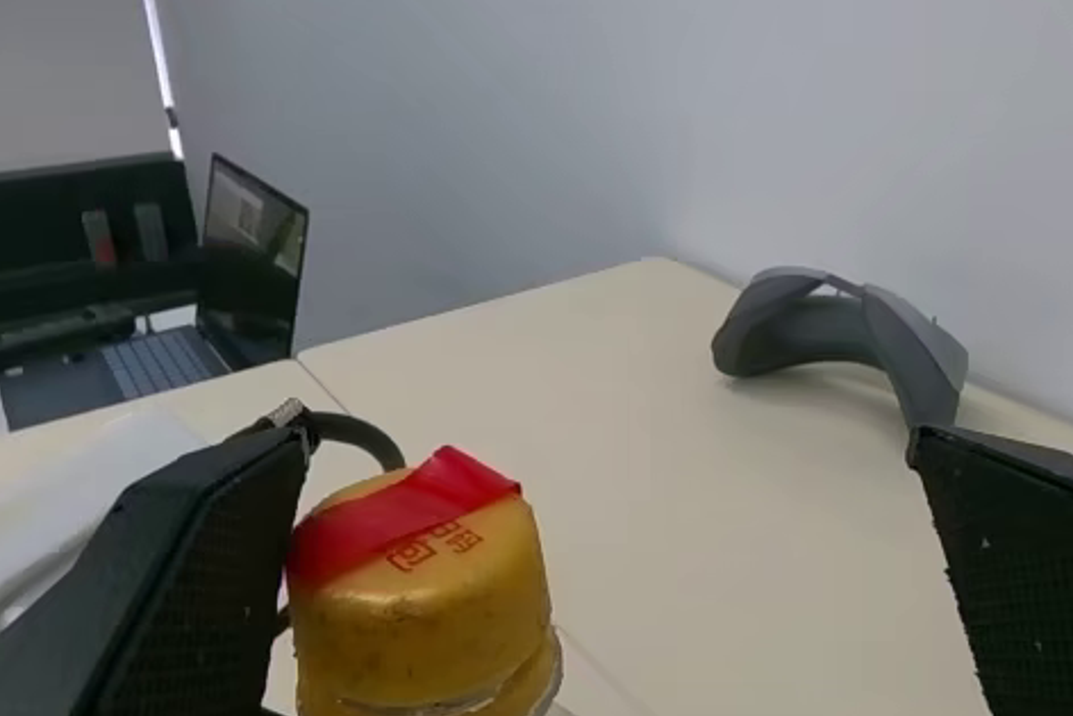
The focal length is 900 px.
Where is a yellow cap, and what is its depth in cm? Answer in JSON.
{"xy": [428, 655], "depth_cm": 8.6}
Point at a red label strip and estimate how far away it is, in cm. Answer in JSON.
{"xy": [453, 485], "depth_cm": 10.0}
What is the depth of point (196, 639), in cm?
7.0
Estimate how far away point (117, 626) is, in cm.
6.1
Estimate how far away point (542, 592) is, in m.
0.095
